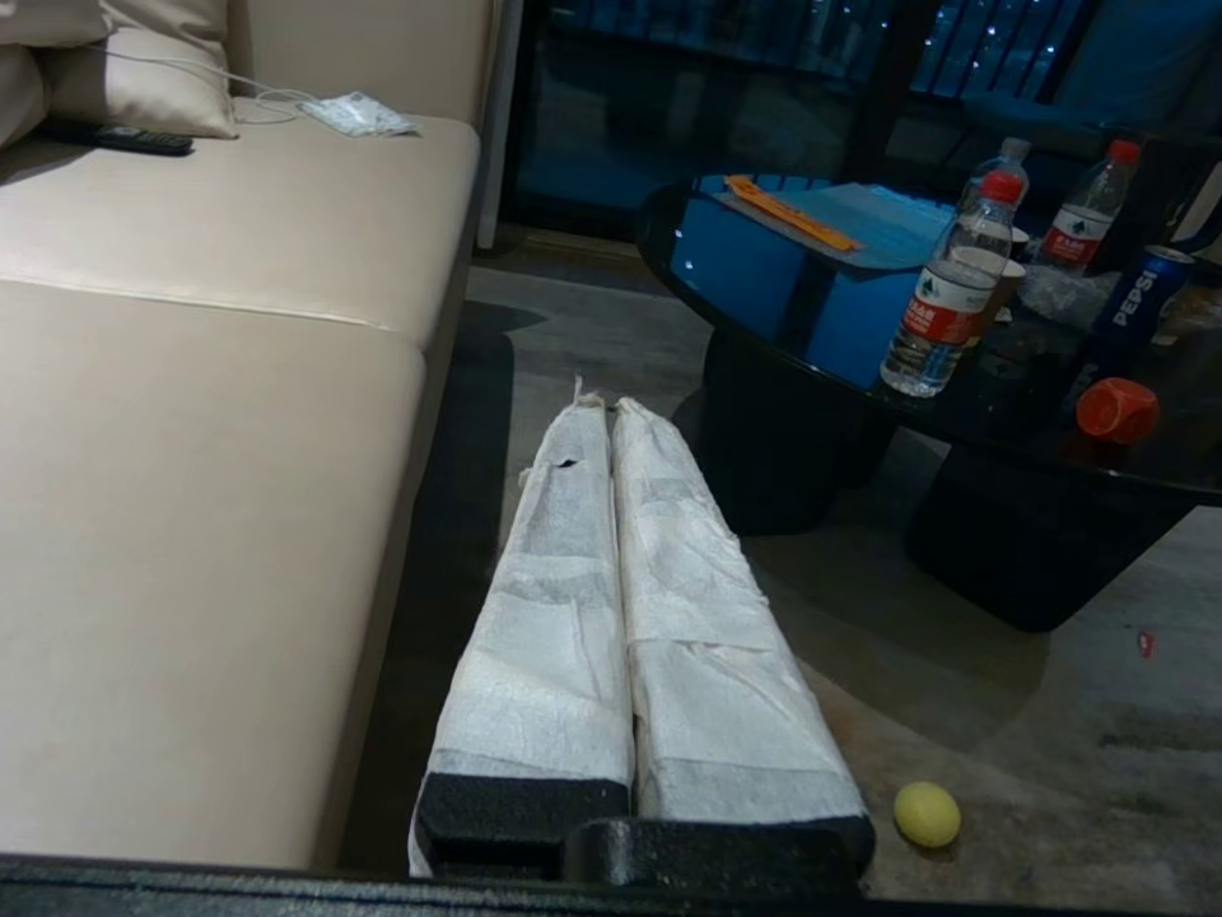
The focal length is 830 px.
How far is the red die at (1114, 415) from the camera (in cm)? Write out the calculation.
Real size ≈ 5.9 cm
Edge pixels: (1103, 439), (1132, 382)
Apparent size = √((1132 - 1103)² + (439 - 382)²) = 64 px
Distance from the camera = focal length · real size / apparent size = 830 · 5.9 / 64 = 76.5 cm
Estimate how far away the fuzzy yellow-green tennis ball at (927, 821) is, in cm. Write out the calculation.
Real size ≈ 6.6 cm
Edge pixels: (927, 782), (927, 847)
Apparent size = 847 - 782 = 65 px
Distance from the camera = focal length · real size / apparent size = 830 · 6.6 / 65 = 84.3 cm
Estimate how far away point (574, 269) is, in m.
2.101
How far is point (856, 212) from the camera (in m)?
1.323
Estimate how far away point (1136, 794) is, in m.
1.011
